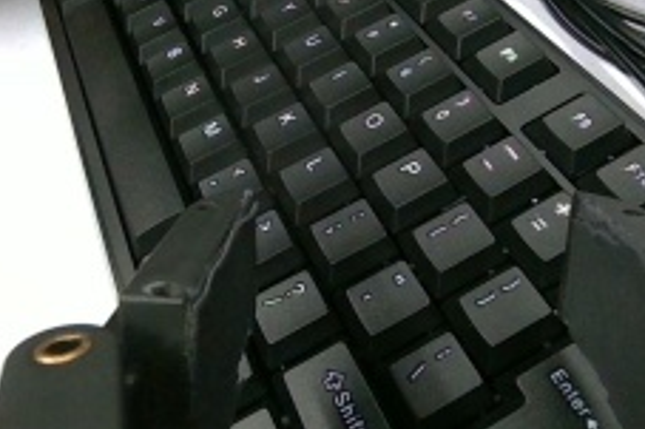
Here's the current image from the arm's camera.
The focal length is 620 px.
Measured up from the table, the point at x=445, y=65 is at 0.8 inches.
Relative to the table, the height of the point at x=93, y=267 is 0.0 inches.
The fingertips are 1.6 inches off the table.
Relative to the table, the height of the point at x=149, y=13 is 0.7 inches.
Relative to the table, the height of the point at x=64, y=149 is 0.0 inches.
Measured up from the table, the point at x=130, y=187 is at 0.6 inches.
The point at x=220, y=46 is 0.7 inches above the table.
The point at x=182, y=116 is 0.7 inches above the table.
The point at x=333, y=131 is 0.6 inches above the table.
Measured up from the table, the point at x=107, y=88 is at 0.6 inches.
